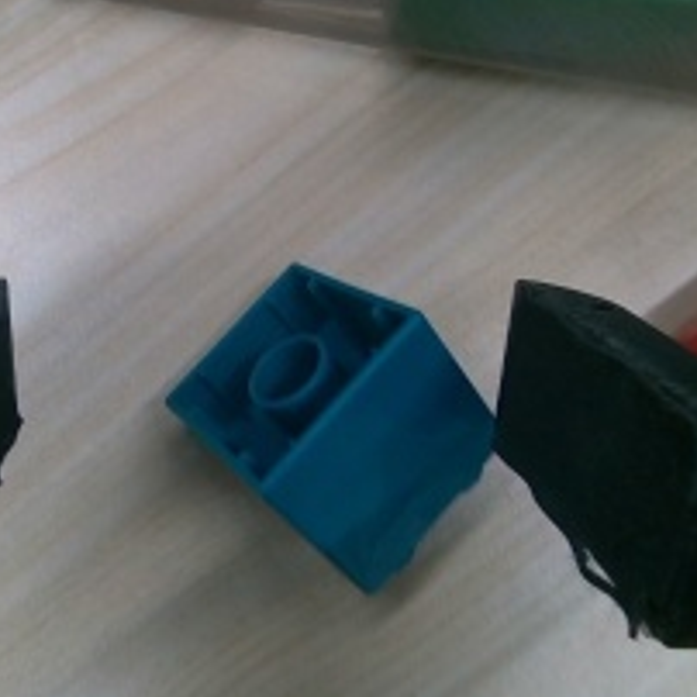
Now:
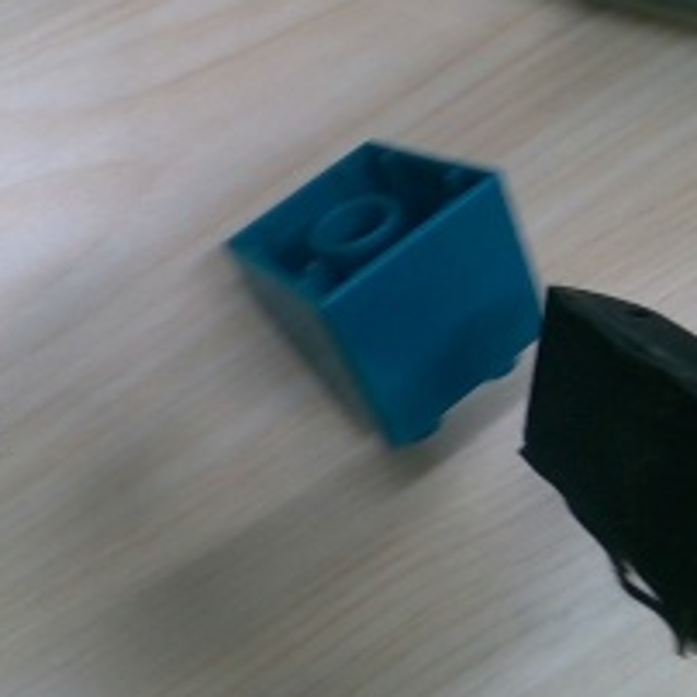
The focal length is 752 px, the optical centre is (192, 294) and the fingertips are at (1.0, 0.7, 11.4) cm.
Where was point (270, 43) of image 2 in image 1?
[105, 130]
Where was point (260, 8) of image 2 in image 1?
[93, 96]
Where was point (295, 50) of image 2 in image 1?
[129, 135]
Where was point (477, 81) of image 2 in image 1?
[311, 149]
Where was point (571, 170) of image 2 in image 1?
[408, 233]
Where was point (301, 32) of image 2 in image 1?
[135, 117]
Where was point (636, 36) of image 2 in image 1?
[465, 86]
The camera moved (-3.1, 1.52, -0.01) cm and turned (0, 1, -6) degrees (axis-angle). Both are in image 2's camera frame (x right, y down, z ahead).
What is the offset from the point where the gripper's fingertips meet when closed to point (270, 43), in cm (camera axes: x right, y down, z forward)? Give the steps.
Same point in image 1: (105, 130)
Lens distortion: small
Corrected for the turn = (105, 130) rotated by (0, -1, 6) degrees = (109, 121)
Shift in x = 109 - 270 = -161 px
Pixels from centre = 109 - 192 = -83 px
Depth = (focal length · move right - pixels from centre · move ahead) / shift = (752 · (-3.1) - (-83) · (-0.01)) / (-161) = (-2331.2 - 0.83) / (-161) = -2332.03 / (-161) = 14.5 cm
Right of the camera = (x - centre x) · depth / focal length = (270 - 192) · 14.5 / 752 = 1.5 cm
Down from the camera = (y - centre y) · depth / focal length = (43 - 294) · 14.5 / 752 = -4.8 cm
From the fingertips = (right, down, depth) - fingertips = (1.5, -4.8, 14.5) - (1.0, 0.7, 11.4) = (0.5, -5.5, 3.1) cm
Between the fingers? no
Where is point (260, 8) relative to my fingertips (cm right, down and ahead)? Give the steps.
Same point in image 1: (93, 96)
Lens distortion: small
Corrected for the turn = (93, 96) rotated by (0, -1, 6) degrees = (101, 86)
Shift in x = 101 - 260 = -159 px
Pixels from centre = 101 - 192 = -91 px
Depth = (focal length · move right - pixels from centre · move ahead) / shift = (752 · (-3.1) - (-91) · (-0.01)) / (-159) = (-2331.2 - 0.91) / (-159) = -2332.11 / (-159) = 14.7 cm
Right of the camera = (x - centre x) · depth / focal length = (260 - 192) · 14.7 / 752 = 1.3 cm
Down from the camera = (y - centre y) · depth / focal length = (8 - 294) · 14.7 / 752 = -5.6 cm
From the fingertips = (right, down, depth) - fingertips = (1.3, -5.6, 14.7) - (1.0, 0.7, 11.4) = (0.3, -6.3, 3.3) cm
Between the fingers? no
